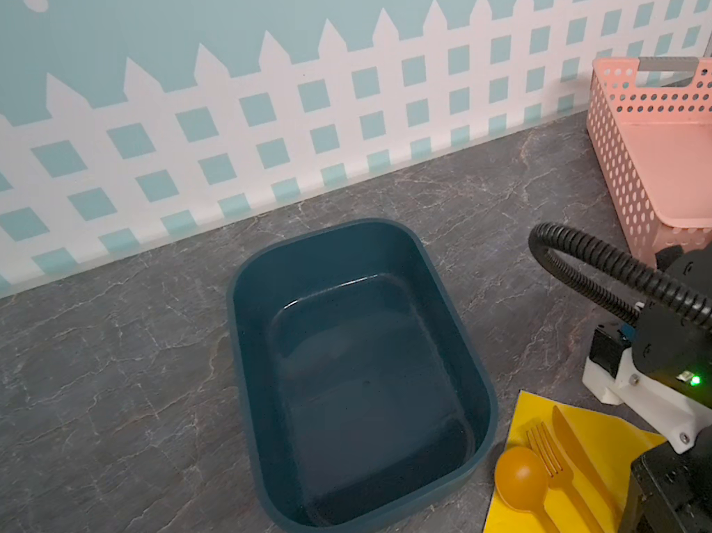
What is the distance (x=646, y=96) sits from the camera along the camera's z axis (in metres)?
0.56

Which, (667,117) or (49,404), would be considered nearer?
(49,404)

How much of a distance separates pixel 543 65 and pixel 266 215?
0.41 metres

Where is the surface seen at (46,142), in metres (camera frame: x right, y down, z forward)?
(-0.267, -0.102, 0.523)

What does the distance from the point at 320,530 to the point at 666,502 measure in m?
0.20

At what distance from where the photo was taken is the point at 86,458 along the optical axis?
42.4 cm

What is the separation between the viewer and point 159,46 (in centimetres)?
49.7

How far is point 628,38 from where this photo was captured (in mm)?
629

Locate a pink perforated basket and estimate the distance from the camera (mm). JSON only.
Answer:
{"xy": [614, 142], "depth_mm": 480}

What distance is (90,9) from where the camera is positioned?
0.47m

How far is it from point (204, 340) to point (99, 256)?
201 mm

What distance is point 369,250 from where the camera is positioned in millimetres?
463

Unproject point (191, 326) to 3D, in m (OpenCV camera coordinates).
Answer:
(-0.145, 0.055, 0.492)

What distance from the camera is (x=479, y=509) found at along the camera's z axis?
1.075 ft

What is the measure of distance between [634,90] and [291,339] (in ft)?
1.70

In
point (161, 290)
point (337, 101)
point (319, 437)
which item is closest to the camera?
point (319, 437)

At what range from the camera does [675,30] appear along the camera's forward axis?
2.106 feet

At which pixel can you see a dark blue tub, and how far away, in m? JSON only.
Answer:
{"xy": [239, 329], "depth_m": 0.397}

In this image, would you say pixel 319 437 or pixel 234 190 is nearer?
pixel 319 437
